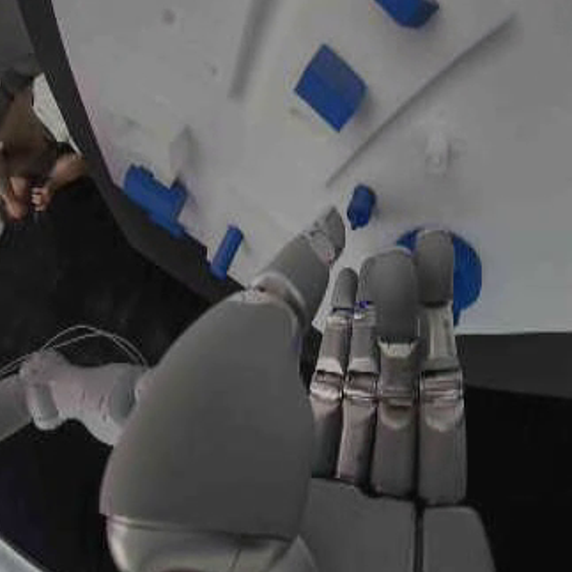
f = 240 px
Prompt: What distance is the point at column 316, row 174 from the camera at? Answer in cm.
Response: 13.4 centimetres.

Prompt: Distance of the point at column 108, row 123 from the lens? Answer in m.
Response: 0.156 metres.

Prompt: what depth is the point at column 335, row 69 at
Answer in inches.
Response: 3.0 inches.

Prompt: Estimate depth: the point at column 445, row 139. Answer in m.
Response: 0.082 metres.

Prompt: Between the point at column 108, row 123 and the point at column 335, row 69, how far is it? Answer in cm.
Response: 18.7 centimetres.

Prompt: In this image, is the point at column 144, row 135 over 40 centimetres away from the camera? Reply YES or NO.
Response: NO.

